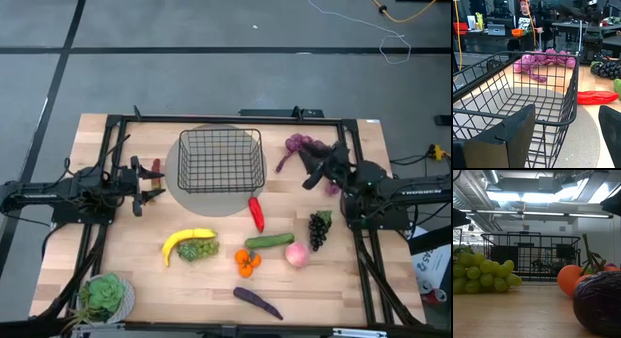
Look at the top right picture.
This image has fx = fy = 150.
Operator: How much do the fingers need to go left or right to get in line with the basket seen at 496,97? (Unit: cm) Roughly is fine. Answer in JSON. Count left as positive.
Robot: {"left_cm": 19}
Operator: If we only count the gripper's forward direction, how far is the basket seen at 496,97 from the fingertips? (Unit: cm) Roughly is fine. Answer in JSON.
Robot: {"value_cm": 33}
